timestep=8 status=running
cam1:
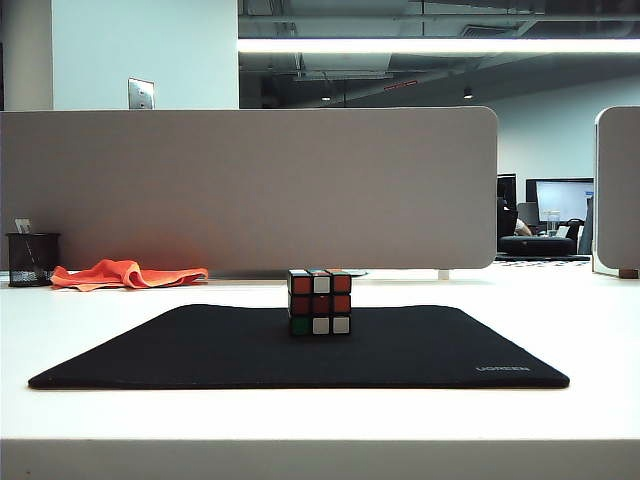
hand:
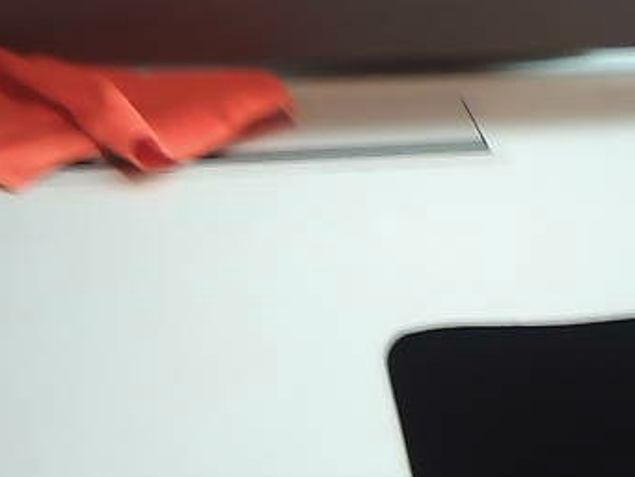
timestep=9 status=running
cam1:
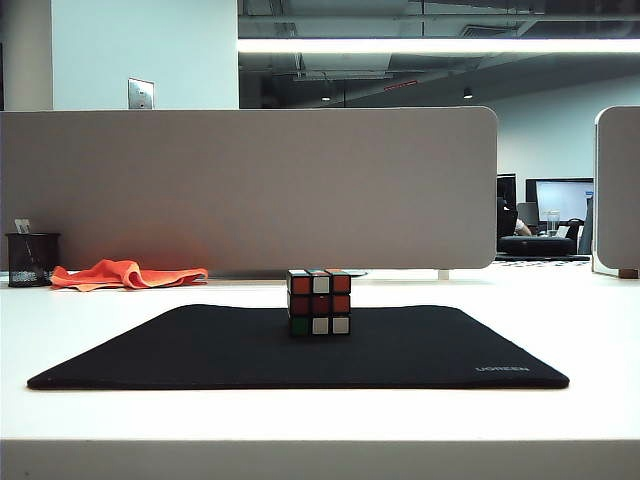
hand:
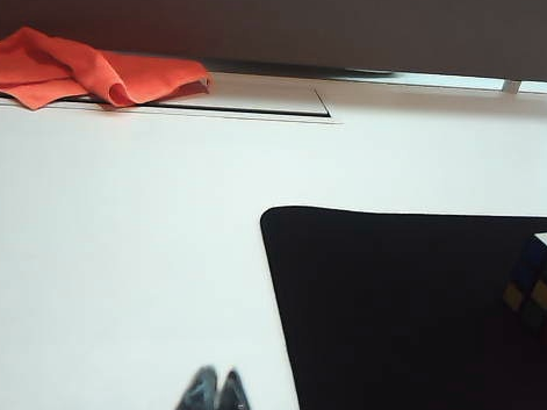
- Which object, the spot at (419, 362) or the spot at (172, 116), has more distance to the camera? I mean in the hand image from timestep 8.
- the spot at (172, 116)
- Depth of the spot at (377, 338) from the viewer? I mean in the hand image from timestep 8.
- 454 millimetres
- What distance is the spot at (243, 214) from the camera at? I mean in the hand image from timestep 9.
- 430 millimetres
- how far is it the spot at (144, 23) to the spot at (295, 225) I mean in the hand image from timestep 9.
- 381 millimetres
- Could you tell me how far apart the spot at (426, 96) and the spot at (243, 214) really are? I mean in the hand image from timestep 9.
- 418 millimetres
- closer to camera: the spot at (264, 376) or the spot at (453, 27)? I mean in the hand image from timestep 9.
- the spot at (264, 376)
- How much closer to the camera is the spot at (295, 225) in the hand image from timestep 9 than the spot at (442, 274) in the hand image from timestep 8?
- 78 millimetres
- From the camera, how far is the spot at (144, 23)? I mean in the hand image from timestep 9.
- 652 millimetres
